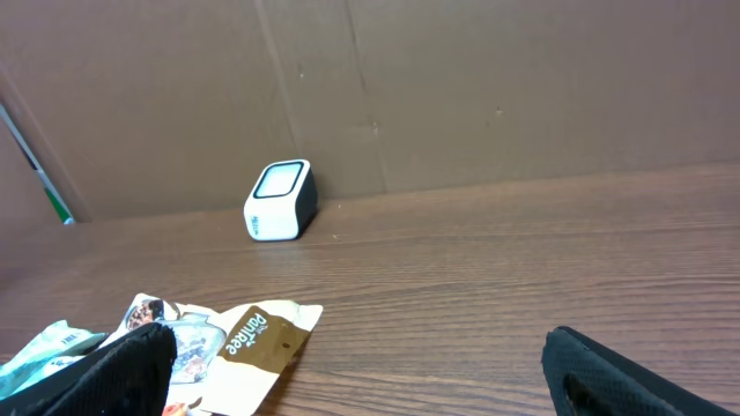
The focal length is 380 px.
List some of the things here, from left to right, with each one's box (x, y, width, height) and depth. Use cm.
- teal plastic package: [0, 320, 106, 80]; 37.9 cm
- white snack bag: [103, 294, 220, 122]; 31.3 cm
- white black cube device: [244, 159, 74, 83]; 55.9 cm

